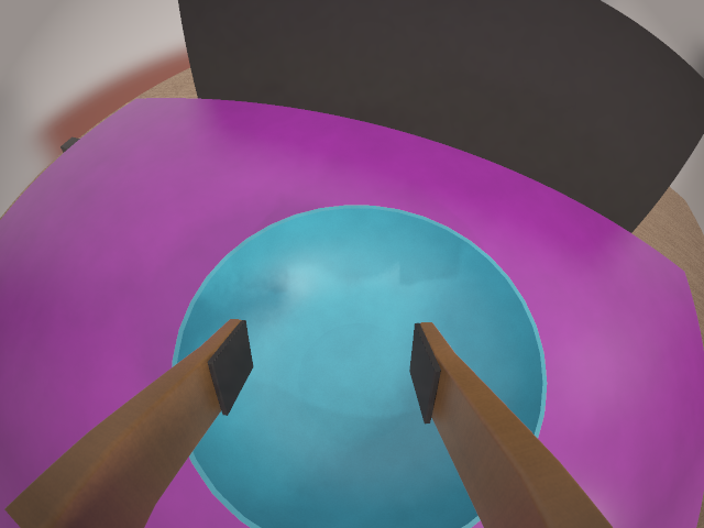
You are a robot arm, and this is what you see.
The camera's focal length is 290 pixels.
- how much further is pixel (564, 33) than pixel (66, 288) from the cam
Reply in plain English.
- Along the viewing axis, pixel (564, 33) lies beyond pixel (66, 288) by 6.9 centimeters.
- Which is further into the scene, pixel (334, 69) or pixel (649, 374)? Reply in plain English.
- Of the pair pixel (334, 69) and pixel (649, 374), the one farther out is pixel (334, 69).
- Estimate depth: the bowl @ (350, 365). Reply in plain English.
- Looking through the camera, the bowl @ (350, 365) is about 17.5 centimeters away.
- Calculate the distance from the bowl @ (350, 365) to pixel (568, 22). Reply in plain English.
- The Euclidean distance from the bowl @ (350, 365) to pixel (568, 22) measures 56.7 centimeters.
